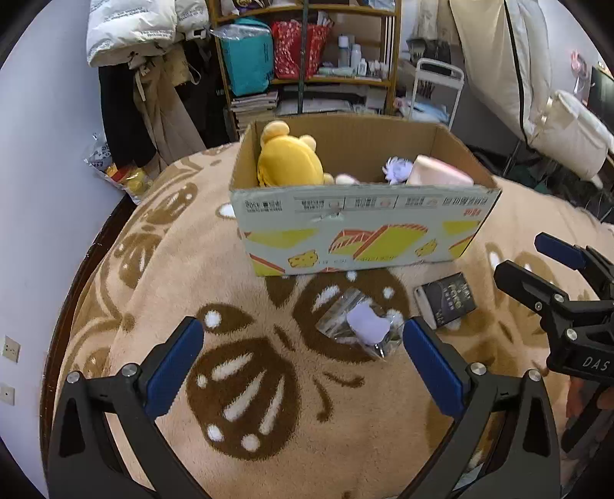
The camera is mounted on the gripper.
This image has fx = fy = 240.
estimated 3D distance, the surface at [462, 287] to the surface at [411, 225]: 0.100 metres
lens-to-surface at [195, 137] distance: 0.839 metres
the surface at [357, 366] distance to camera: 0.192 metres
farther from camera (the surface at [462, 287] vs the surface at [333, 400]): the surface at [462, 287]
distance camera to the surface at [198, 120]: 0.858 metres
